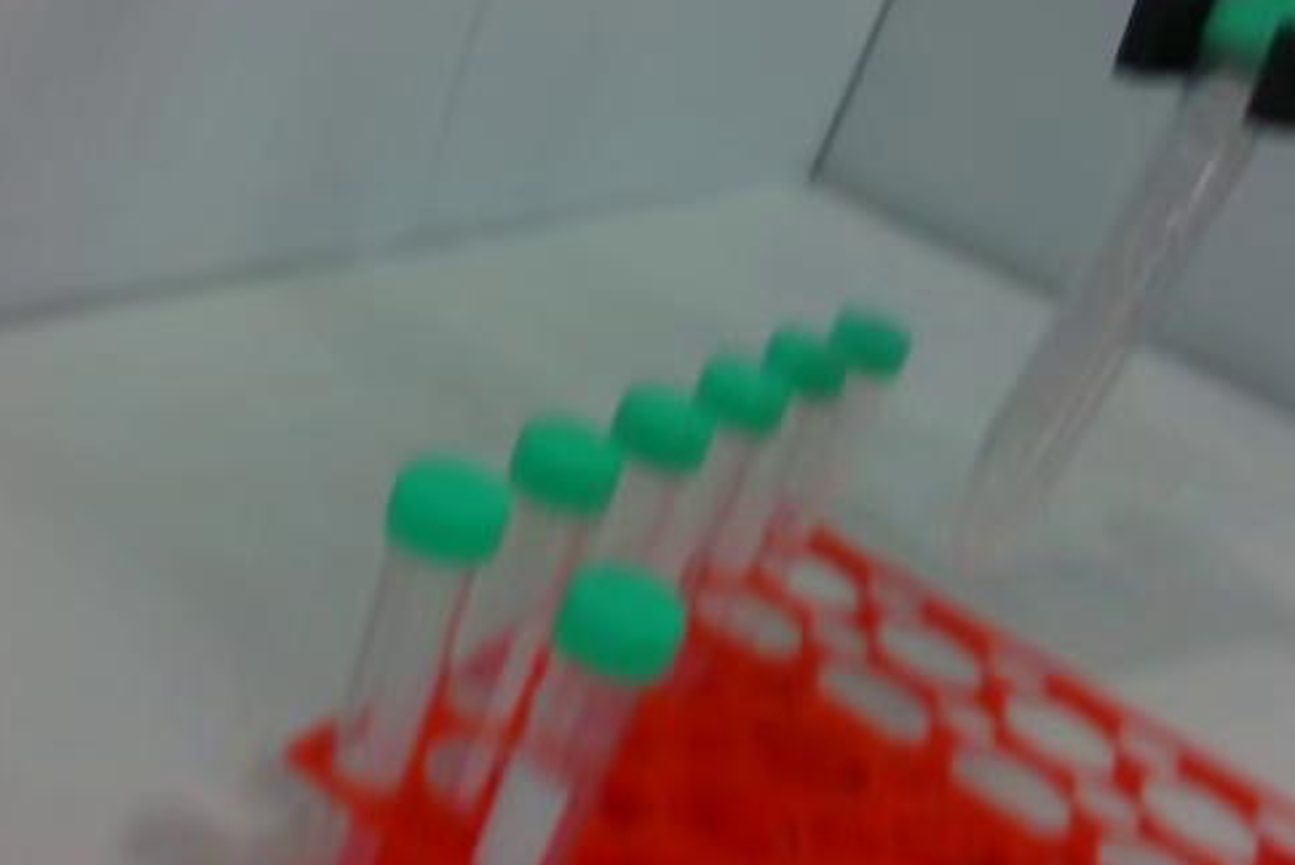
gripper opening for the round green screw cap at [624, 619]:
0.020 m
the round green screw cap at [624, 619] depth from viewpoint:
0.252 m
